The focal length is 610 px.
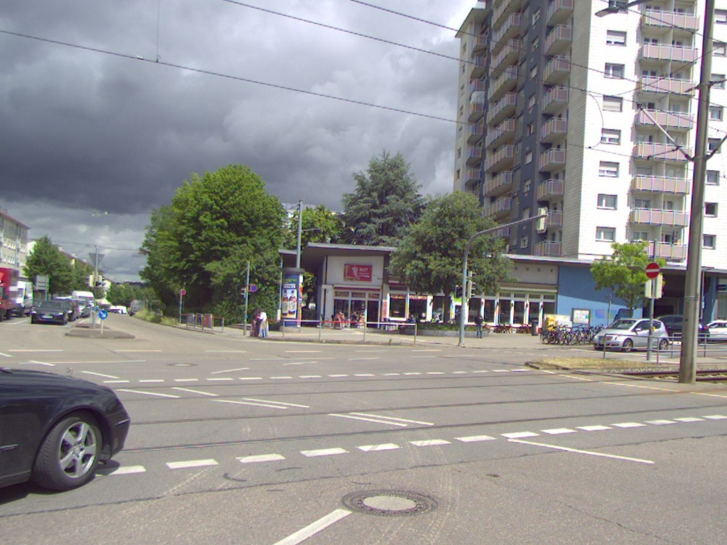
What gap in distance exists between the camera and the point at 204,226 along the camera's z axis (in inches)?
2101

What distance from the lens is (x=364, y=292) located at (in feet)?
162

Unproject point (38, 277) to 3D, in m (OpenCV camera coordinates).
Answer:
(-42.55, 0.58, 79.66)

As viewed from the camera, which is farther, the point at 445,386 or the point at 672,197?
the point at 672,197

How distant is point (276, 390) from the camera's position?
35.4 feet

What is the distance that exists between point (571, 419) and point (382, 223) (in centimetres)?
6186

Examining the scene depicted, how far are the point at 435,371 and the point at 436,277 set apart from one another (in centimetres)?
2805

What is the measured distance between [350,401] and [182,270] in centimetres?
4848

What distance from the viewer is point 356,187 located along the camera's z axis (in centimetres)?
7149

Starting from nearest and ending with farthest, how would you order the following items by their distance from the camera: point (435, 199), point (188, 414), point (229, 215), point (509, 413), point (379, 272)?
point (188, 414), point (509, 413), point (435, 199), point (379, 272), point (229, 215)

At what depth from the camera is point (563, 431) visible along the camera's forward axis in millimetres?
7750

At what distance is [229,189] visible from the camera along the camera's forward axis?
58.0 metres

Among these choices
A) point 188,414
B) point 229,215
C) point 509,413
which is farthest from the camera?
point 229,215

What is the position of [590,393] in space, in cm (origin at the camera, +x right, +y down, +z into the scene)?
(425, 219, 1136)

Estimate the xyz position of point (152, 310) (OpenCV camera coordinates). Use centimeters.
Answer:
(-2091, 361, 6002)

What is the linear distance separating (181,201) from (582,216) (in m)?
38.6

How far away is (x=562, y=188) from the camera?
187ft

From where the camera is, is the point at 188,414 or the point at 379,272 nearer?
the point at 188,414

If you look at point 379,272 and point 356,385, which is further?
point 379,272

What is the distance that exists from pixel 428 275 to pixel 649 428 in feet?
101

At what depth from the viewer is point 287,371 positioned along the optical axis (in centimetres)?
1376

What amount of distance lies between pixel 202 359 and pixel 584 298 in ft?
134

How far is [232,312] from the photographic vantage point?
166ft
